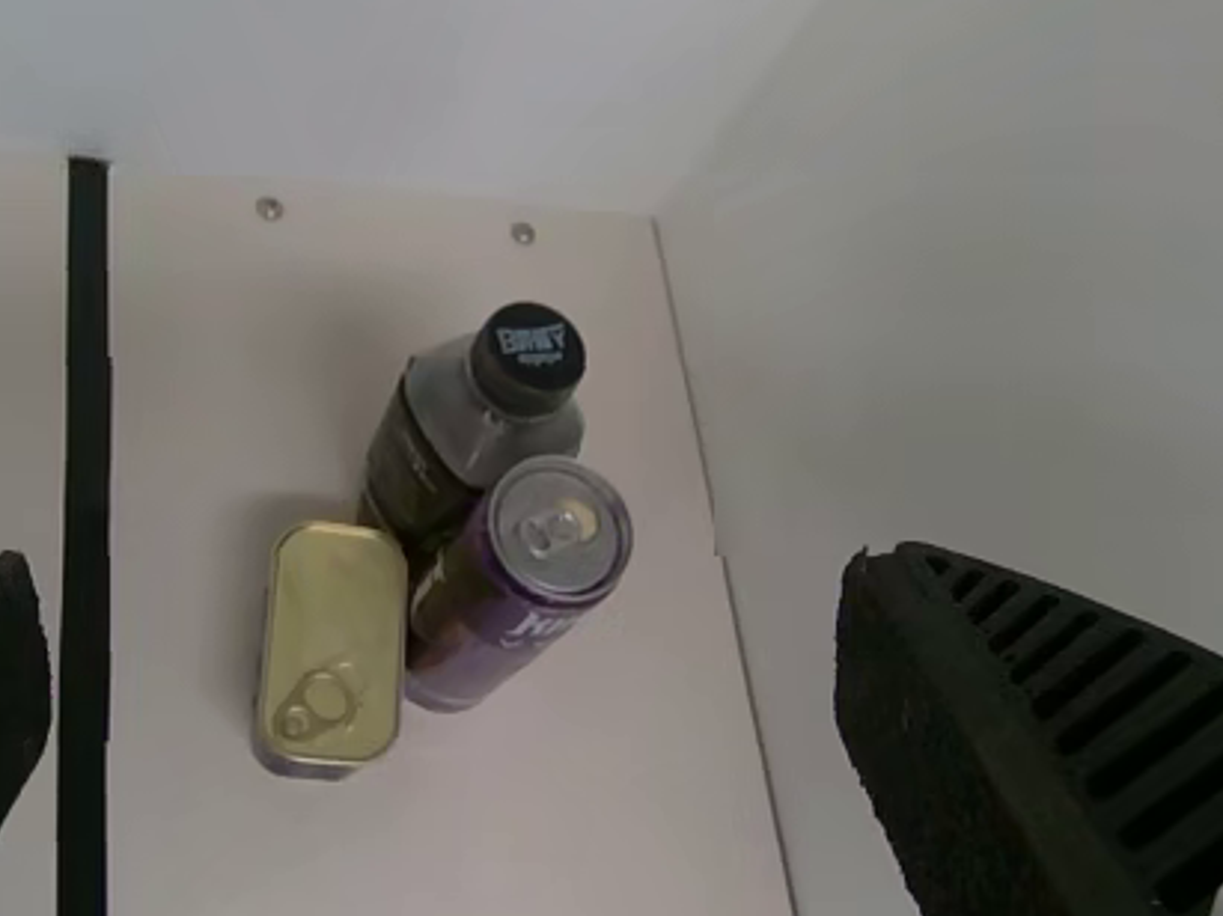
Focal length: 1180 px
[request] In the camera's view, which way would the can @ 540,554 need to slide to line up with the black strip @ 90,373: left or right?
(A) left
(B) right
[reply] A
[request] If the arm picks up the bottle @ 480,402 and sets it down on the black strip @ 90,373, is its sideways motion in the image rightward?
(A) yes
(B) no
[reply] B
